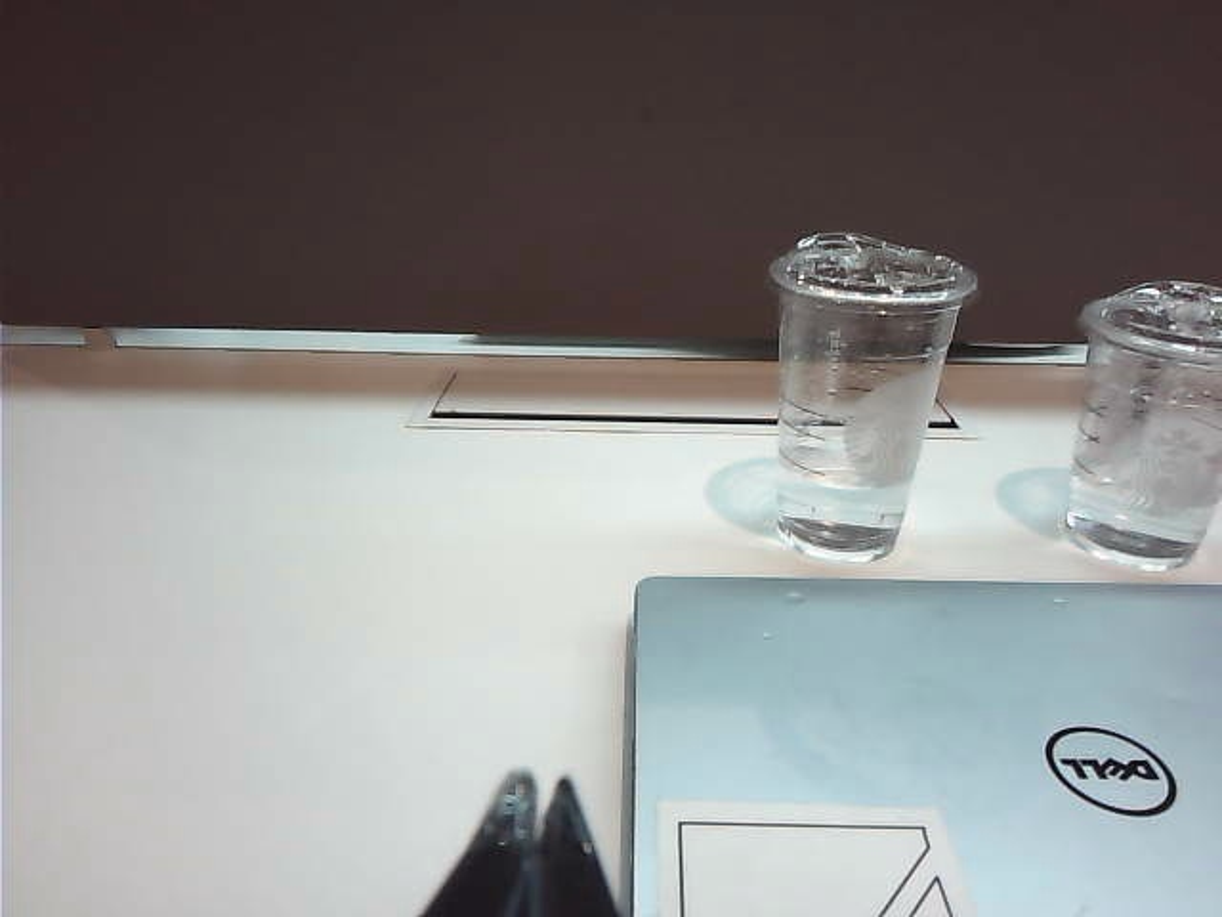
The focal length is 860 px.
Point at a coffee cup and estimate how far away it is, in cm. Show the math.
Location: (869, 400)
Opposite edges: (790, 546), (883, 243)
Span in the image = sqrt((883 - 790)**2 + (546 - 243)**2) = 317 px
Real span ~ 16.4 cm
Depth = focal length * real span / span in the image = 860 * 16.4 / 317 = 44.5 cm
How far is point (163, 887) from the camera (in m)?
0.278
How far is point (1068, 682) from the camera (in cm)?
33.9
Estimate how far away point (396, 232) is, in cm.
70.0
